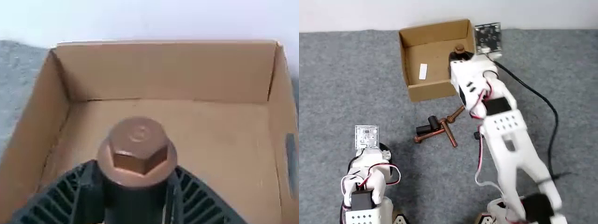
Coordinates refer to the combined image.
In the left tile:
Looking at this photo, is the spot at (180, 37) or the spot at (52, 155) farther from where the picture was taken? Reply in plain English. Given the spot at (180, 37) and the spot at (52, 155), the farther one from the lens is the spot at (180, 37).
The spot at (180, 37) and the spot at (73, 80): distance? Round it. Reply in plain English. The Euclidean distance from the spot at (180, 37) to the spot at (73, 80) measures 4 inches.
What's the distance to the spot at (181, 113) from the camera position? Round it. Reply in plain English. From the lens, the spot at (181, 113) is about 15 inches away.
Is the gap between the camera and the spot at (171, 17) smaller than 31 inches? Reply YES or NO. YES.
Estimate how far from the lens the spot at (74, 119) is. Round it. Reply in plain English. The depth at the spot at (74, 119) is 15 inches.
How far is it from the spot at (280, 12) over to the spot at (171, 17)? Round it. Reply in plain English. The real-world distance between the spot at (280, 12) and the spot at (171, 17) is approximately 4 inches.
